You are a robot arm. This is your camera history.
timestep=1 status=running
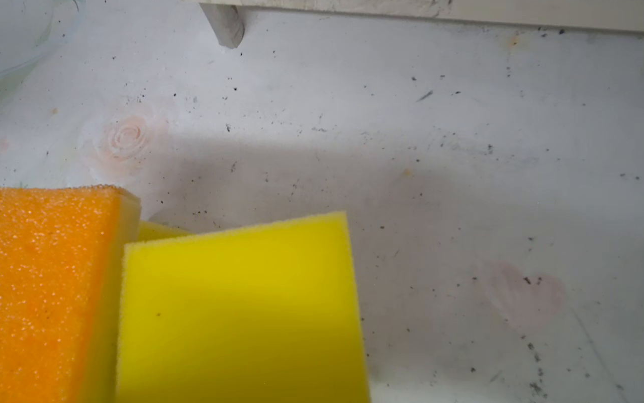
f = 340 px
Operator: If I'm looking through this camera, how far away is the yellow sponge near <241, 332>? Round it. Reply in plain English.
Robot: The depth is 0.09m.
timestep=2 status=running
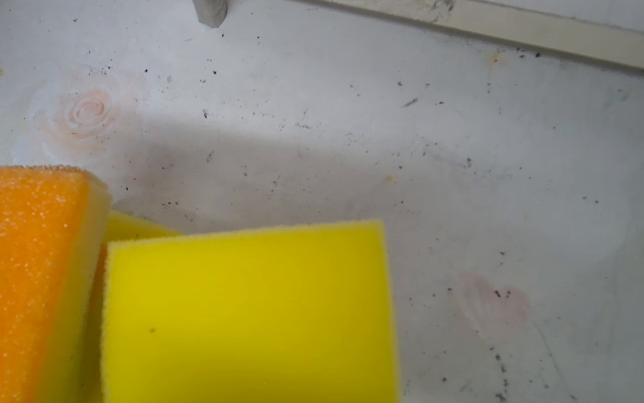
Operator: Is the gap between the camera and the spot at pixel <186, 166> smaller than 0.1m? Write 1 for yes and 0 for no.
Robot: 0
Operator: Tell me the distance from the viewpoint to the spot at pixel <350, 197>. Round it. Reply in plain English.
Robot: I'd say 0.22m.
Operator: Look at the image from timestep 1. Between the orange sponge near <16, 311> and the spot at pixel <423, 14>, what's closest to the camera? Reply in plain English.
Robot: The orange sponge near <16, 311> is closer to the camera.
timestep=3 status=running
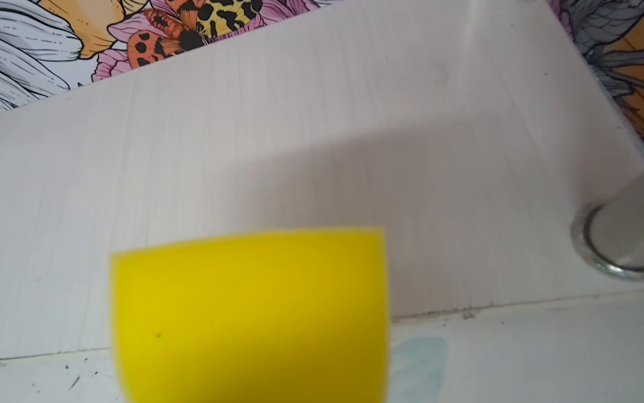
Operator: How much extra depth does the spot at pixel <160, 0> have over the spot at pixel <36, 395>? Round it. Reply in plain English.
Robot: It's 0.10m farther away.
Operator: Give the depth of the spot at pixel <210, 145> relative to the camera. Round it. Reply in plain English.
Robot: Estimated at 0.21m.
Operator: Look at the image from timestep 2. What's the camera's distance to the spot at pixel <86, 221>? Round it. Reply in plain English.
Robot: That's 0.10m.
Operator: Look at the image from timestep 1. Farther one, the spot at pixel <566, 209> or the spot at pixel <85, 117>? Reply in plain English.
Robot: The spot at pixel <85, 117> sits farther back.
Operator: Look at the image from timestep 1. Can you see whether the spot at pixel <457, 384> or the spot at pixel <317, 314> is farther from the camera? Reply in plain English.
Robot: The spot at pixel <457, 384> is deeper.
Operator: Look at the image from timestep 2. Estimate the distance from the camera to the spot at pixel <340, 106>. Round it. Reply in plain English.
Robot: I'd estimate 0.23m.
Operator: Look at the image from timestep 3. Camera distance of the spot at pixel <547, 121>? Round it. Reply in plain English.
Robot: Around 0.19m.
